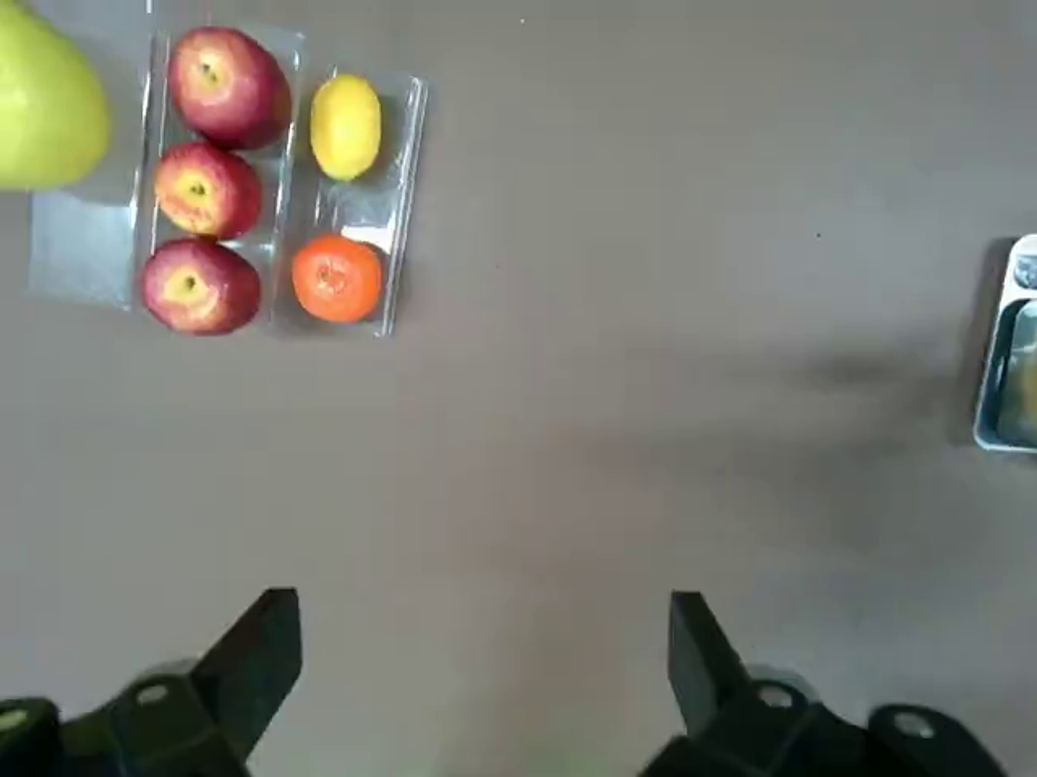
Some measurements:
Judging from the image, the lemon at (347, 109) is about 8.1 cm long.
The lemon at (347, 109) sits 49.9 cm from the camera.
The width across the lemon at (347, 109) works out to 5.5 cm.
